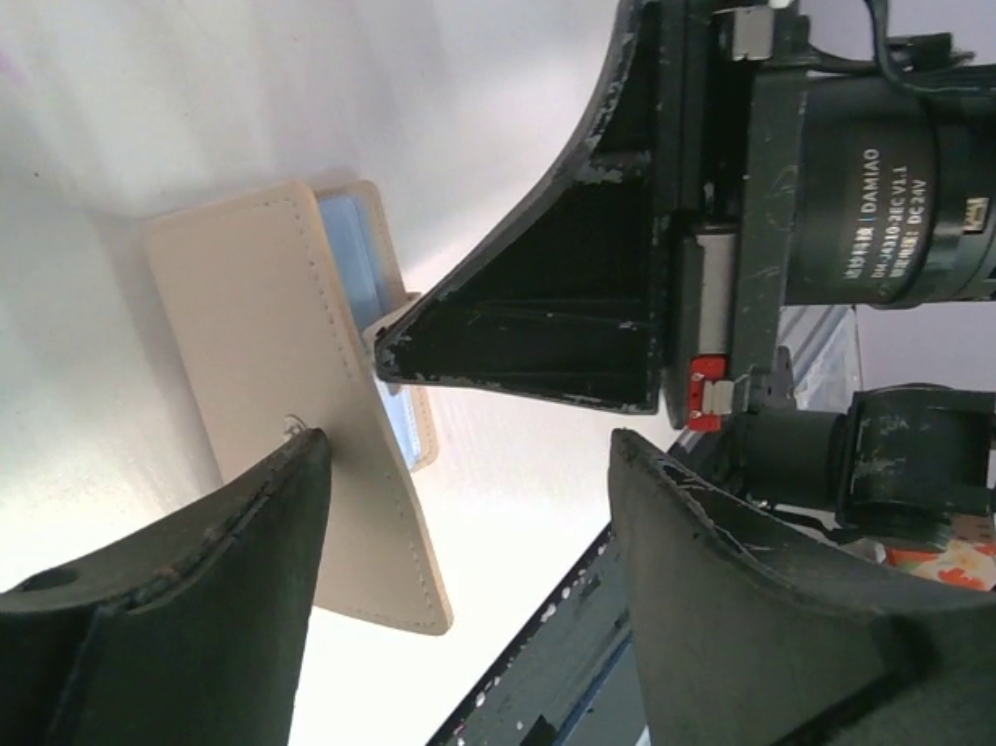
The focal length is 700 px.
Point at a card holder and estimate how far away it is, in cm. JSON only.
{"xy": [273, 260], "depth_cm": 14.4}
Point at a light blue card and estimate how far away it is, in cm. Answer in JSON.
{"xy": [341, 210], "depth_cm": 22.4}
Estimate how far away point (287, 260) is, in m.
0.142
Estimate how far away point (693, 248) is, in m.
0.154
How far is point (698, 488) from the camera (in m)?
0.107
